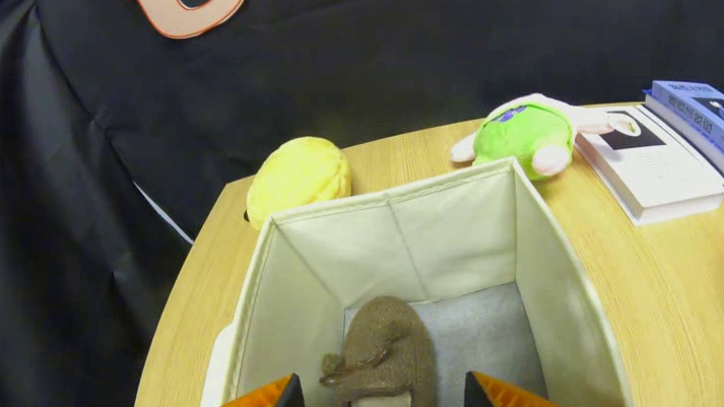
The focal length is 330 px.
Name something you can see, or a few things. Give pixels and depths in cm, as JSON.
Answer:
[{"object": "open storage box", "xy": [293, 271], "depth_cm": 25.9}, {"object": "green plush toy", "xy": [522, 134], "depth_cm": 34.6}, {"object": "yellow plush", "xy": [297, 175], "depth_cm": 44.7}]

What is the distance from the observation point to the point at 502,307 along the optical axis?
0.920 feet

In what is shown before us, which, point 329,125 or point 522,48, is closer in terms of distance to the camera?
point 522,48

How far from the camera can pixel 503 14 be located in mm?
513

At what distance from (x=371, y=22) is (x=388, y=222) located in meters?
0.533

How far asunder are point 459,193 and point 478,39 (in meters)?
0.530

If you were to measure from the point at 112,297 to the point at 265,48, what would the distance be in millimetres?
822

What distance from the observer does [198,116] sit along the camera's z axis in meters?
0.732

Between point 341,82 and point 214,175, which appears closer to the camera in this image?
point 341,82

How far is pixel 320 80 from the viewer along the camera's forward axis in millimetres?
662

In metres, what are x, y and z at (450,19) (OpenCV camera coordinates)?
(0.160, -0.419, 0.541)

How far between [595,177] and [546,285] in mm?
306

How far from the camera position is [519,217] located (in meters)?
0.224

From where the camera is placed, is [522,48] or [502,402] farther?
[522,48]

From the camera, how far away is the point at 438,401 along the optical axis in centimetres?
22.8

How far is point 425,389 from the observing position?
215mm

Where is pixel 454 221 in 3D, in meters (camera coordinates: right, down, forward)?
(0.068, 0.015, 0.239)

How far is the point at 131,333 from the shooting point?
28.07 inches
